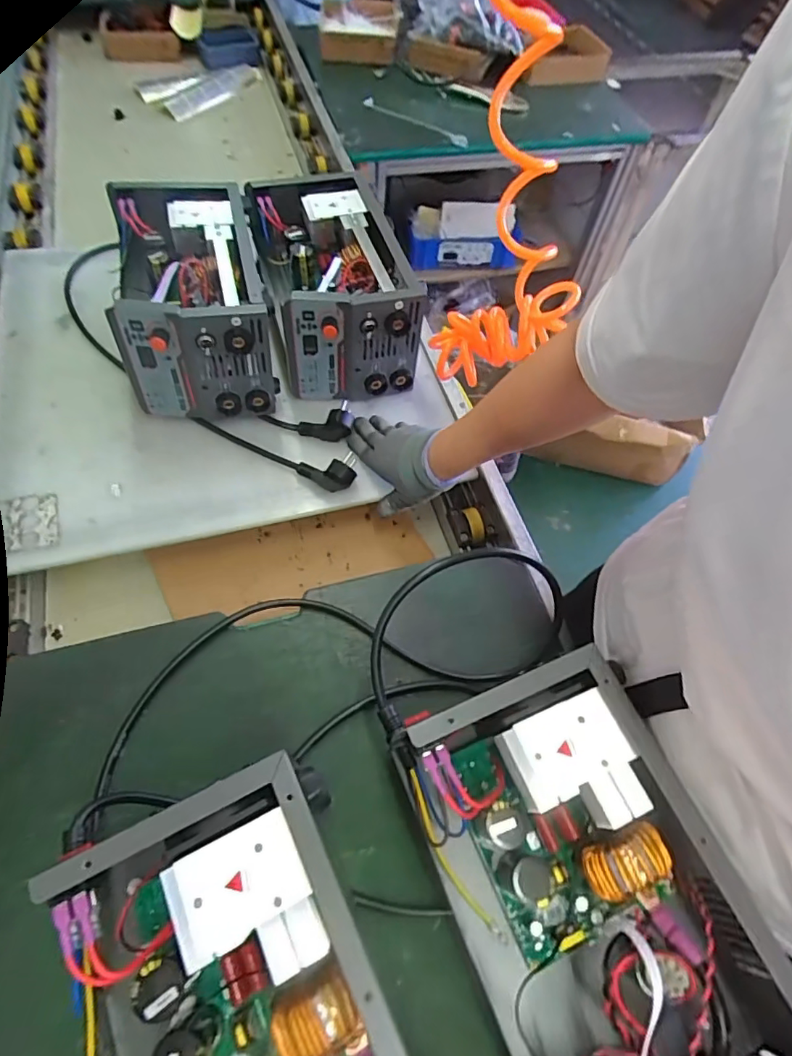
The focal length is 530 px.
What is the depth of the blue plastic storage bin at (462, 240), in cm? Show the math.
Opposite edges: (408, 257), (513, 255)
Physical size ≈ 28.0 cm
Size in the image = √((513 − 408)² + (257 − 255)²) = 105 px
Distance = focal length × physical size / size in the image = 530 × 28.0 / 105 = 141.3 cm
